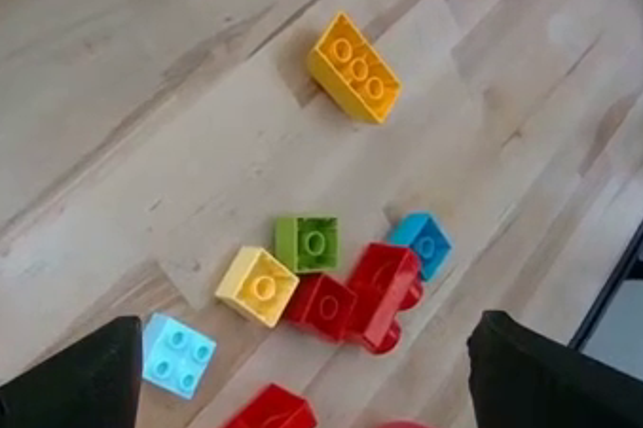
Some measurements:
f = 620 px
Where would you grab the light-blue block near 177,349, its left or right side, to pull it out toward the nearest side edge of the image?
left
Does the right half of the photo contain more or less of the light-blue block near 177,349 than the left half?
less
